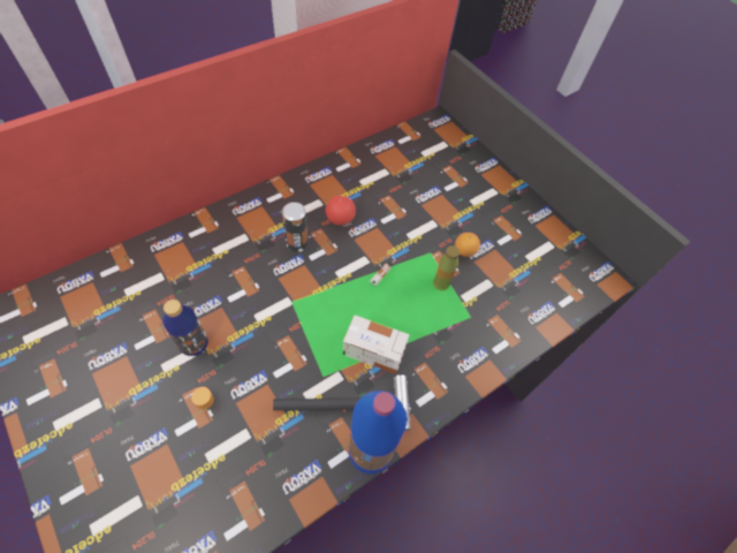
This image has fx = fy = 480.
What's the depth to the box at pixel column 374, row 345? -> about 1010 mm
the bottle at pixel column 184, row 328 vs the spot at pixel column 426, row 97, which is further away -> the spot at pixel column 426, row 97
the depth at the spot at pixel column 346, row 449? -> about 964 mm
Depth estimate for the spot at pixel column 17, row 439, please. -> about 936 mm
